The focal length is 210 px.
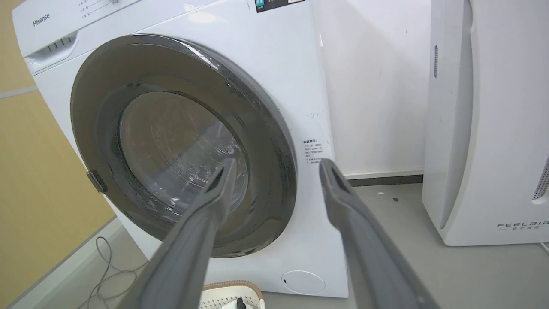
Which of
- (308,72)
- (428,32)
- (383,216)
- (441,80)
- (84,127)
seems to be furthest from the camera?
(383,216)

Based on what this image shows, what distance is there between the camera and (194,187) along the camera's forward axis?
1.744 feet

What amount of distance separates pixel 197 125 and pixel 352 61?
611 mm

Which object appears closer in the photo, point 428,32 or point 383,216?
point 428,32

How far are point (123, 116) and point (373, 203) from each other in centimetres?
88.8

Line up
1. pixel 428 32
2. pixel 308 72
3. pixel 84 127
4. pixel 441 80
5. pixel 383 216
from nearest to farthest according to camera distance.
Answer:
pixel 308 72 → pixel 84 127 → pixel 441 80 → pixel 428 32 → pixel 383 216

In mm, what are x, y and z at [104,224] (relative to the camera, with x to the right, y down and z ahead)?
(-867, 372, 1052)

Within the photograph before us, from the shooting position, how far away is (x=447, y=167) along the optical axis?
54.8 centimetres

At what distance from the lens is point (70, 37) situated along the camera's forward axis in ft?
1.203

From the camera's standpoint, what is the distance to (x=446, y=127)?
1.728 ft

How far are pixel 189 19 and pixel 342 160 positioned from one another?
2.614ft

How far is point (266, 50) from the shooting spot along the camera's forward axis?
305 millimetres

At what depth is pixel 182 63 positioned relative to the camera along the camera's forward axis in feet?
1.033

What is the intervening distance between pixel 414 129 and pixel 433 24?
406 mm

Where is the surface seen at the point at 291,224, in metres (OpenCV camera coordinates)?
(0.039, 0.157, 0.456)

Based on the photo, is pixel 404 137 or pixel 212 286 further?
pixel 404 137

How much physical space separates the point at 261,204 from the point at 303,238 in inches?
5.66

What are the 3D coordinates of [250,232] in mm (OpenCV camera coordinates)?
(-48, 170, 443)

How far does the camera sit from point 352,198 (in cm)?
8.8

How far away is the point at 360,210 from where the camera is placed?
0.270ft

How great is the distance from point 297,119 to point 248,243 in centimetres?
28.9

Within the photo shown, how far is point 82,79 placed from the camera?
370mm

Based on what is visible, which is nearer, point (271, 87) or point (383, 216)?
point (271, 87)
